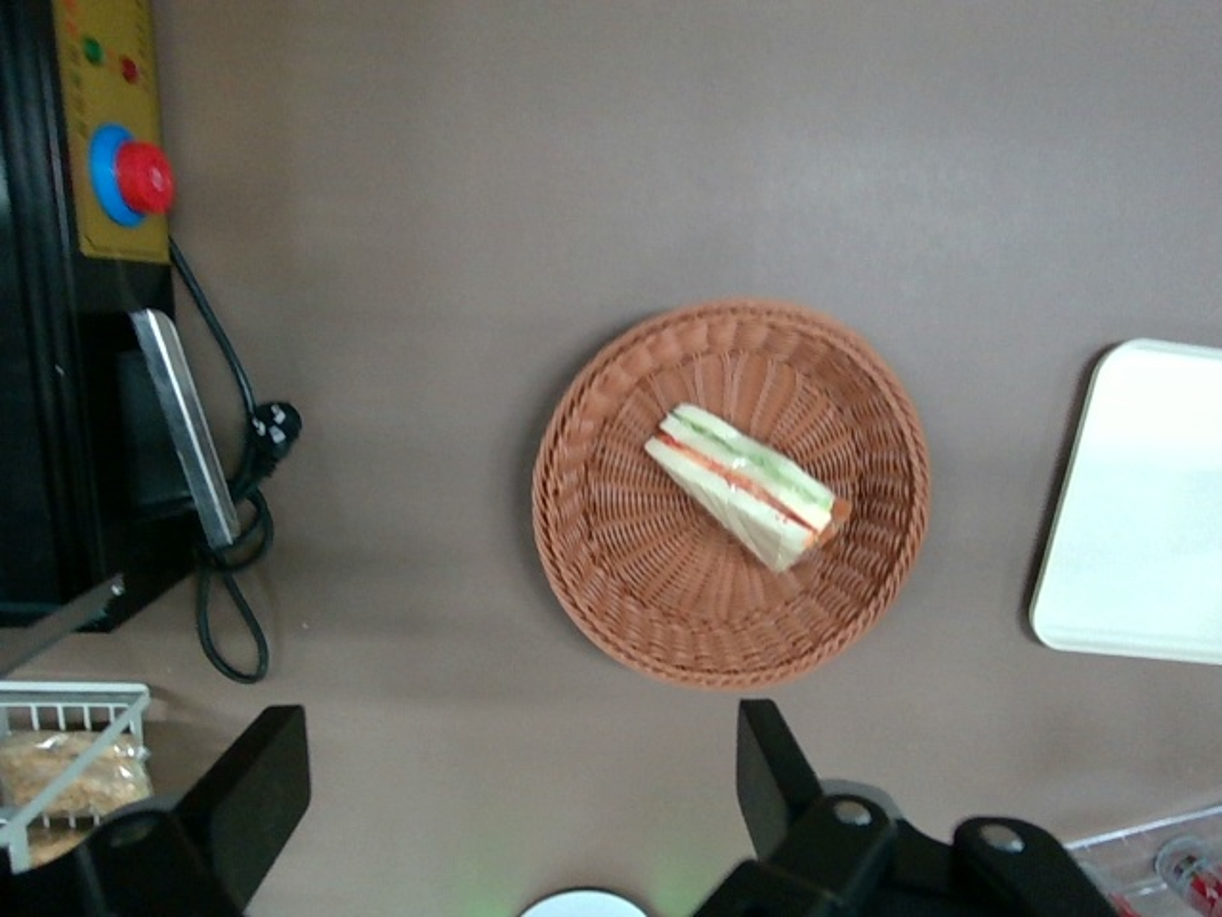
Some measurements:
If a camera held a short fixed distance away must tile images to capture a whole object, which of the basket at (646, 574) or the plastic-wrapped sandwich at (757, 491) would need more tiles?
the basket
The plastic-wrapped sandwich at (757, 491) is smaller than the basket at (646, 574) in real life: true or false?
true
